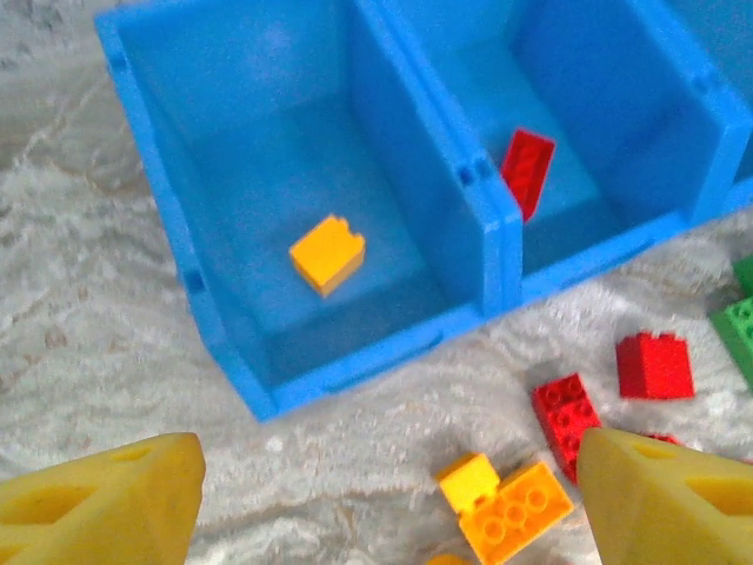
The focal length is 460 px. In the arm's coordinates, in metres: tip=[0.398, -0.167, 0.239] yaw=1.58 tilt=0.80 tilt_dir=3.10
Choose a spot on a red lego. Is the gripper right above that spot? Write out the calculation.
Red lego: pixel (526, 171)
Where the gripper would land: (370, 453)
Error right in the picture ≈ 0.111 m
Error up in the picture ≈ 0.194 m
Picture right, in the arm's axes = (cos(yaw), sin(yaw)) = (cos(1.58), sin(1.58)) = (-0.009, 1.000)
Picture up, in the arm's axes = (-sin(yaw), cos(yaw)) = (-1.000, -0.009)
Move = error right × picture right + error up × picture up = 0.111 × (-0.009, 1.000) + 0.194 × (-1.000, -0.009) = (-0.195, 0.109) m
New position = tip + move = (0.398, -0.167) + (-0.195, 0.109) = (0.203, -0.058) m
Length of the move = √((-0.195)² + 0.109²) = 0.223 m
Lined up (within 0.02 m)? 0.223 ≥ 0.02, so no
